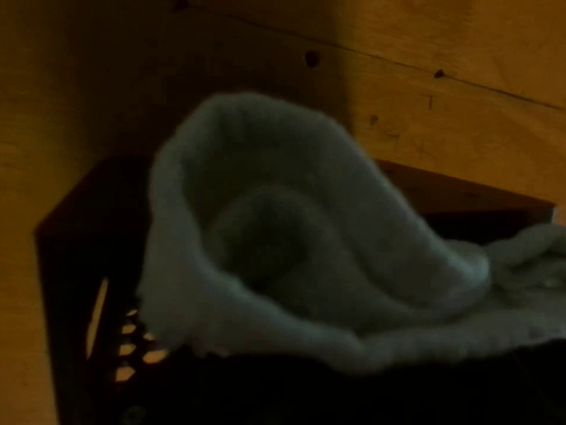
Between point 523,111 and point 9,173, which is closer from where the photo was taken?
point 9,173

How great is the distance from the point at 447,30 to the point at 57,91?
0.208 metres

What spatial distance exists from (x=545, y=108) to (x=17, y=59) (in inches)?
11.72

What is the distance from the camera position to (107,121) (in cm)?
20.9

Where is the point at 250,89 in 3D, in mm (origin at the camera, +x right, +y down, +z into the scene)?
(-17, -63, 223)

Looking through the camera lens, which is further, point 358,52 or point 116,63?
point 358,52

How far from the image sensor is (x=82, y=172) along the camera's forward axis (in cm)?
21.1

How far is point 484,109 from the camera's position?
265 mm

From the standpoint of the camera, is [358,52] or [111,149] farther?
[358,52]

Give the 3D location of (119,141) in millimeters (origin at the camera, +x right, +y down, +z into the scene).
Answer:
(-80, -35, 212)

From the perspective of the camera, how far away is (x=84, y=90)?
20.3 centimetres

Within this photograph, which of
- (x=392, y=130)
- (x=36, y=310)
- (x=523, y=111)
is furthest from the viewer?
(x=523, y=111)

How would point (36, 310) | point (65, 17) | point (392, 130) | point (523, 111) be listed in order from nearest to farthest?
point (65, 17) → point (36, 310) → point (392, 130) → point (523, 111)

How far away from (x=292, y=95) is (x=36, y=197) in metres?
0.137

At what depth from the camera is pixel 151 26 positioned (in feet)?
0.670

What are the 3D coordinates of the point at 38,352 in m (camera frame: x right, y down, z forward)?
(-0.128, 0.073, 0.225)

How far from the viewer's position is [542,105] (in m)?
0.276

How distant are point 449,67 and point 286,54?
9.8 cm

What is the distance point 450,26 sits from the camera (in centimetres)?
24.5

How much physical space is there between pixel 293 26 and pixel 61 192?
143 mm

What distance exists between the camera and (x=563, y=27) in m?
0.265

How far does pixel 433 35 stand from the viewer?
24.4cm

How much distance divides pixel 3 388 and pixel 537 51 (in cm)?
35.7
